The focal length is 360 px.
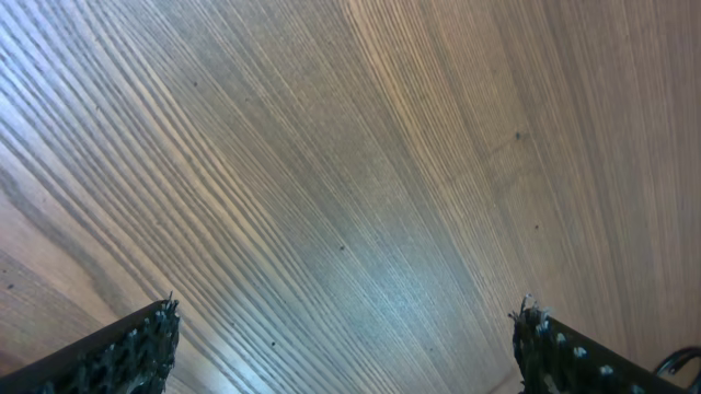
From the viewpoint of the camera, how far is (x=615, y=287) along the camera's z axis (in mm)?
420

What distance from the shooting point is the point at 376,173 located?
0.28 meters

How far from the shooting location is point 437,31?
0.25 meters

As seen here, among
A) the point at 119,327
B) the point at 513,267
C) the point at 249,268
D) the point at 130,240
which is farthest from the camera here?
the point at 513,267

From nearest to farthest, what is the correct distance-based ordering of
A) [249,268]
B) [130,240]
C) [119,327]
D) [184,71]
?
1. [119,327]
2. [184,71]
3. [130,240]
4. [249,268]

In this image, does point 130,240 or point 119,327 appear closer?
point 119,327

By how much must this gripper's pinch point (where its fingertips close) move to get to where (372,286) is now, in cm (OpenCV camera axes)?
(2.1, 4.6, 22.6)

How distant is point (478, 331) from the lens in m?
0.38

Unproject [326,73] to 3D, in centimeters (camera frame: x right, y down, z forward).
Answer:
(-1.7, -8.6, 24.4)

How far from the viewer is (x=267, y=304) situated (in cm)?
29.9

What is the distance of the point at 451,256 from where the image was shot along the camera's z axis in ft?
1.09

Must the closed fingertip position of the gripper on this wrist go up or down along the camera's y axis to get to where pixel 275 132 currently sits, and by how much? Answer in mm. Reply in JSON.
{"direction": "up", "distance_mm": 80}

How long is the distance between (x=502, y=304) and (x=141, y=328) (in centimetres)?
37.3

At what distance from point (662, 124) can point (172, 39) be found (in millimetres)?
435

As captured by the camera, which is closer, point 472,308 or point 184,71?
point 184,71

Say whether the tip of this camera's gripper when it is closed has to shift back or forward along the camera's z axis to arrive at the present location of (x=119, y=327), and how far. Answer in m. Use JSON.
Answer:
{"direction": "back", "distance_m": 0.021}

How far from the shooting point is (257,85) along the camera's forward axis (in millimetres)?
236

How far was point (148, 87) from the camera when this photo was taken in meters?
0.22

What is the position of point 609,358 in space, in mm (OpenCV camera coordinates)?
(49, 30, 66)

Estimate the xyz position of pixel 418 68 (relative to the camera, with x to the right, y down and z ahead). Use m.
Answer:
(0.050, -0.096, 0.260)

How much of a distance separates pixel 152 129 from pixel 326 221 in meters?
0.14

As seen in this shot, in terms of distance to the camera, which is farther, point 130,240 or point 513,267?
point 513,267

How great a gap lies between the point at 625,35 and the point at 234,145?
0.33 m

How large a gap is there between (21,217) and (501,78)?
1.156ft

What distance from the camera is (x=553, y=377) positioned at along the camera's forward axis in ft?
0.26

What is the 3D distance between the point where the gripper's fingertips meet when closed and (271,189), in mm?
182

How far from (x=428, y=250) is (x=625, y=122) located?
224 mm
